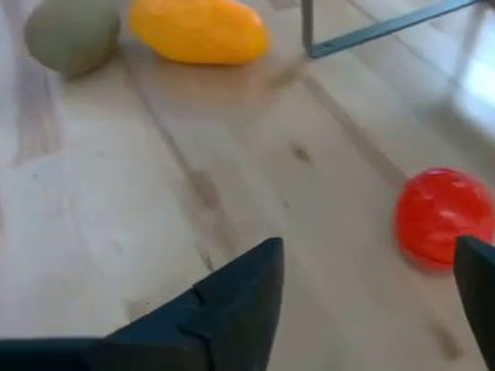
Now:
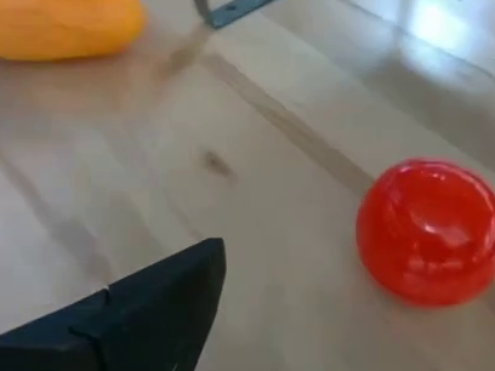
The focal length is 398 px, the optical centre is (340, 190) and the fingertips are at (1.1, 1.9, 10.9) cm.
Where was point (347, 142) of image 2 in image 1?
[396, 154]
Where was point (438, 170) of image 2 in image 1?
[456, 178]
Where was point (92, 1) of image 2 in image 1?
[237, 28]
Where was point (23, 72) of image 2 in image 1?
[177, 69]
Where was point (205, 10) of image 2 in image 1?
[309, 43]
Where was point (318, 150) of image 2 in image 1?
[374, 156]
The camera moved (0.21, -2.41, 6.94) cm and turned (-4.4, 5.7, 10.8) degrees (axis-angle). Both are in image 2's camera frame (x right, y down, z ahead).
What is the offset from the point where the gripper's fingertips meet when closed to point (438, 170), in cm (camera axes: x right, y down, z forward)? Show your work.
Match in image 1: (456, 178)
Lens distortion: small
Without the rotation = (456, 178) rotated by (4.4, -5.7, -10.8) degrees = (408, 131)
Disparity in y = 131 - 170 = -39 px
Pixels from centre = 131 - 190 = -59 px
Depth = (focal length * move down - pixels from centre * move ahead) / disparity = (398 * (-2.41) - (-59) * 6.94) / (-39) = (-959.18 - (-409.46)) / (-39) = -549.72 / (-39) = 14.1 cm
Right of the camera = (x - centre x) * depth / focal length = (438 - 340) * 14.1 / 398 = 3.5 cm
Down from the camera = (y - centre y) * depth / focal length = (170 - 190) * 14.1 / 398 = -0.7 cm
Offset = (right, down, depth) - fingertips = (3.5, -0.7, 14.1) - (1.1, 1.9, 10.9) = (2.4, -2.6, 3.2) cm
Would the fingertips close on that exact spot? no
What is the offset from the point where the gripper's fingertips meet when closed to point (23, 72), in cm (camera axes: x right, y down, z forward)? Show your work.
Match in image 1: (177, 69)
Lens distortion: small
Without the rotation = (177, 69) rotated by (4.4, -5.7, -10.8) degrees = (99, 67)
Disparity in x = 99 - 23 = 76 px
Pixels from centre = 99 - 340 = -241 px
Depth = (focal length * move right - pixels from centre * move ahead) / disparity = (398 * 0.21 - (-241) * 6.94) / 76 = (83.58 - (-1672.54)) / 76 = 1756.12 / 76 = 23.1 cm
Right of the camera ~ -18.7 cm
Down from the camera ~ -7.0 cm
Offset = (right, down, depth) - fingertips = (-18.7, -7.0, 23.1) - (1.1, 1.9, 10.9) = (-19.8, -8.9, 12.2) cm
Would the fingertips close on that exact spot? no
